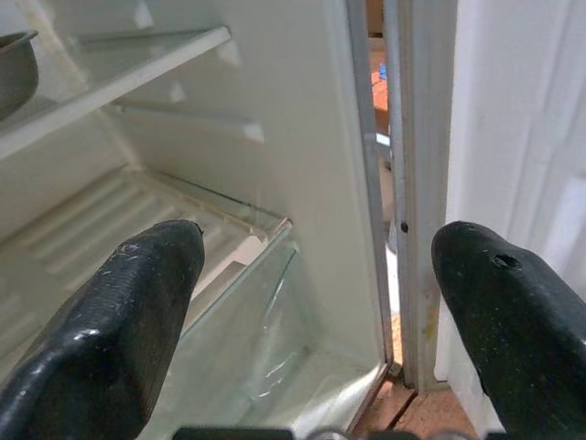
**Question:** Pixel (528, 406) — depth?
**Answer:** roughly 2.6 inches

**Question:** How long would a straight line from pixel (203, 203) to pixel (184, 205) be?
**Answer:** roughly 0.9 inches

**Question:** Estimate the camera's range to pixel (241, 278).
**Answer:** roughly 13.3 inches

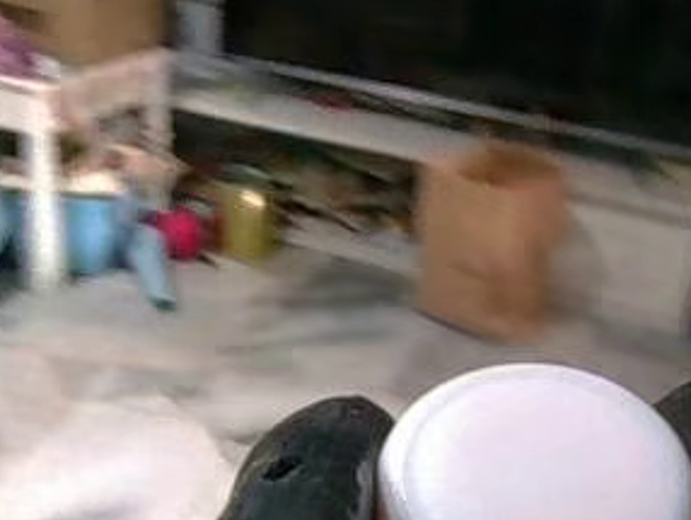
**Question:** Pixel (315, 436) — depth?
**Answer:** roughly 3.1 inches

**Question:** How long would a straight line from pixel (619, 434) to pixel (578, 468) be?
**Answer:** roughly 0.2 inches

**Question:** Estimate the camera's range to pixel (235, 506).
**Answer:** roughly 2.9 inches

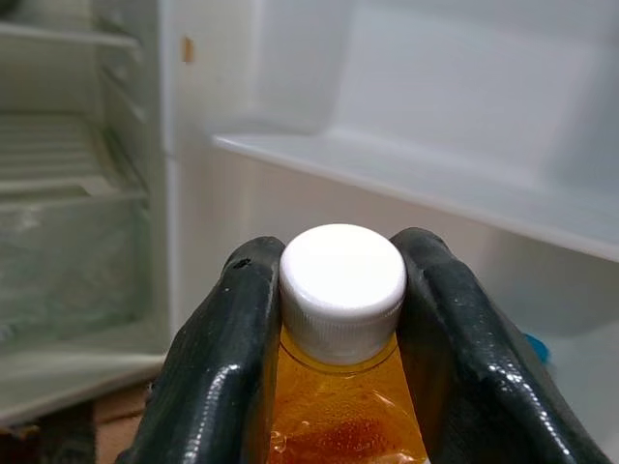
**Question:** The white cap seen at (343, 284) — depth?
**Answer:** roughly 3.0 inches

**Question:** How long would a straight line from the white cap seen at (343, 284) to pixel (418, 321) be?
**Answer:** roughly 0.6 inches

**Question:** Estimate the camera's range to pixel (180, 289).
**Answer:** roughly 12.8 inches

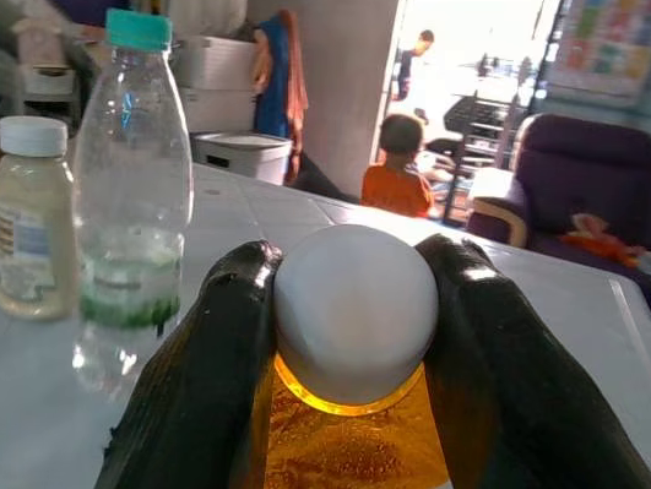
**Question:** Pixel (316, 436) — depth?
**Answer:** roughly 3.8 inches

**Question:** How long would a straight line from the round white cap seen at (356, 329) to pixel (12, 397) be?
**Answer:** roughly 10.1 inches

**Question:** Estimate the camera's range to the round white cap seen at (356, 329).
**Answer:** roughly 3.0 inches

